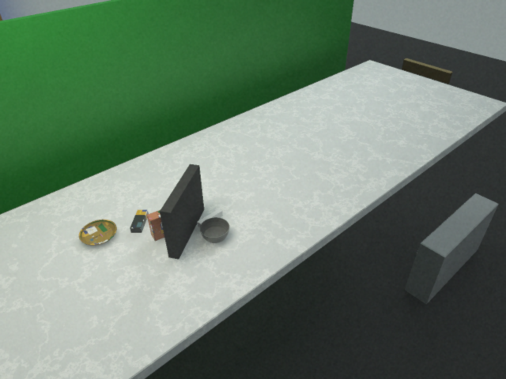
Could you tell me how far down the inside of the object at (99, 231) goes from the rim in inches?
0.4
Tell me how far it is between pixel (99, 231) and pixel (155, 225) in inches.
6.1
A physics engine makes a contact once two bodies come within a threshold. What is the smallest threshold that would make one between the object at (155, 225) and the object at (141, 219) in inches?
1.0
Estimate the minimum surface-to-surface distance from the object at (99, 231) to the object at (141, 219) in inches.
1.2
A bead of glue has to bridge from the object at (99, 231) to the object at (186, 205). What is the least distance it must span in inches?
5.7
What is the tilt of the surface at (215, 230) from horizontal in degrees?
1
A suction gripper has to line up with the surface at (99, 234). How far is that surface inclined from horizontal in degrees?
0
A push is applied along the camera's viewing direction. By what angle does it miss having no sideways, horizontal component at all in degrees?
52
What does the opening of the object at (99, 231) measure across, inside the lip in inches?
3.1
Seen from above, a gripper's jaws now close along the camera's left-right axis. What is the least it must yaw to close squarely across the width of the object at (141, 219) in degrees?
3
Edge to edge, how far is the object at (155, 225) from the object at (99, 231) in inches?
3.2
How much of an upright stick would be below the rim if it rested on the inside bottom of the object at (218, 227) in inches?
0.9
